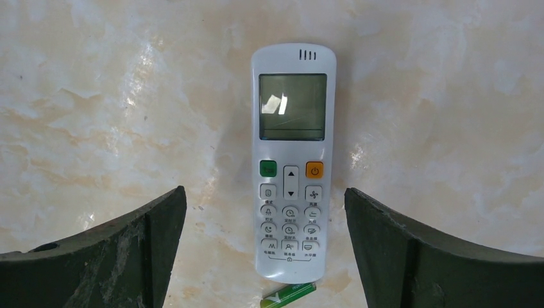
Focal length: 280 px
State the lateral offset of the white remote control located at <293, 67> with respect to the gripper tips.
0.6 in to the right
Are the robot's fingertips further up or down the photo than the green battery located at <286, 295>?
up
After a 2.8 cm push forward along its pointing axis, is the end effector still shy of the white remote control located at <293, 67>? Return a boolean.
true
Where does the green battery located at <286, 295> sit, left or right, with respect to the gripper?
right
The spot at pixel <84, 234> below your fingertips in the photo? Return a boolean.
true
